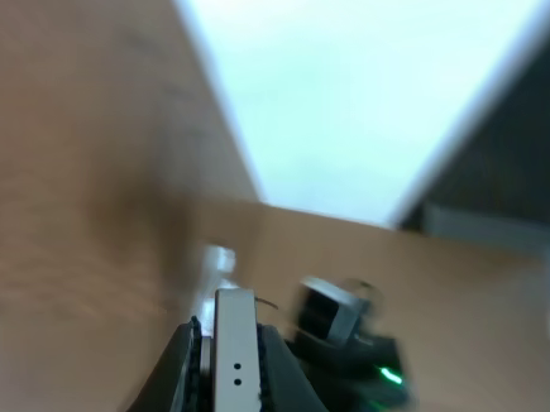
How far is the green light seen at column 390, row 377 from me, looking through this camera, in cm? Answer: 38.8 cm.
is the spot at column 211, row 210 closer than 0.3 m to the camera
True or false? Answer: False.
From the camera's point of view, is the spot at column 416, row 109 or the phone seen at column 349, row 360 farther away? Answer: The spot at column 416, row 109.
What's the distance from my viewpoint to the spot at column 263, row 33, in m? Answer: 0.488 m.
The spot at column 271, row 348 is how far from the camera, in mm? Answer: 80 mm.
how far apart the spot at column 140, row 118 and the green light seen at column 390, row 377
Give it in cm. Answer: 34.7 cm.
